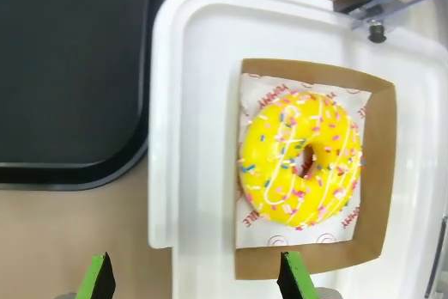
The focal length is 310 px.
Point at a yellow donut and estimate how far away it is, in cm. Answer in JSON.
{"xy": [299, 120], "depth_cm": 18.7}
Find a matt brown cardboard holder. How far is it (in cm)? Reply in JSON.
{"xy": [258, 263], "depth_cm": 21.3}
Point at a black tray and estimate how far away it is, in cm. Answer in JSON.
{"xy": [46, 28], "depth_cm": 18.5}
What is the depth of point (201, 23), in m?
0.195
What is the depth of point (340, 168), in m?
0.199
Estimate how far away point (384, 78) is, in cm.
24.7
